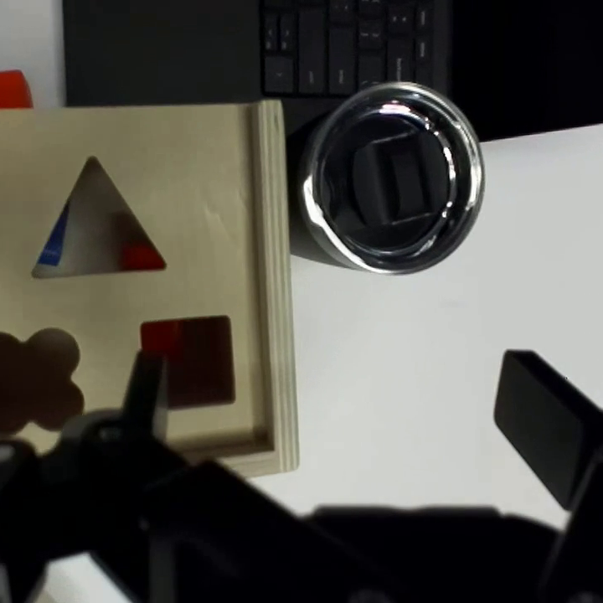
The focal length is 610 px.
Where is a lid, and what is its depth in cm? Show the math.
Location: (390, 182)
Edge pixels: (390, 83), (390, 273)
Size in pixels = 273 − 83 = 190 px
True size ≈ 7.1 cm
Depth = focal length × true size / size in pixels = 610 × 7.1 / 190 = 22.8 cm
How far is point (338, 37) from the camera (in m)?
0.352
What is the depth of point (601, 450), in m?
0.106
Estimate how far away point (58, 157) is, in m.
0.214
